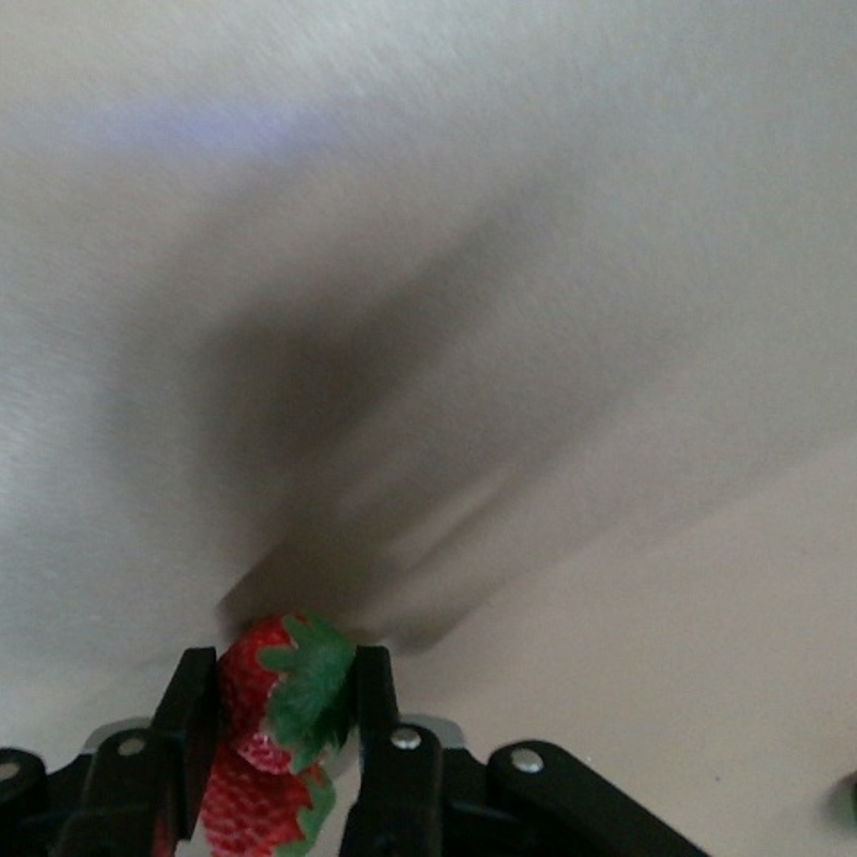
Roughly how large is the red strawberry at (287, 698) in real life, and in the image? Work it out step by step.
Real span: about 3.2 cm
Edge pixels: (287, 615), (287, 770)
Span in pixels = 770 - 615 = 155 px
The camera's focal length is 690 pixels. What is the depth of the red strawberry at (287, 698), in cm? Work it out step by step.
Distance from the camera = focal length * real span / span in pixels = 690 * 3.2 / 155 = 14.2 cm
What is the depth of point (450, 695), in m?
0.176
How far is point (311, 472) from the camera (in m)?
0.148
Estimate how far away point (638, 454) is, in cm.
14.9
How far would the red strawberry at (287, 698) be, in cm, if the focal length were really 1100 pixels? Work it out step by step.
Distance from the camera = focal length * real span / span in pixels = 1100 * 3.2 / 155 = 22.7 cm
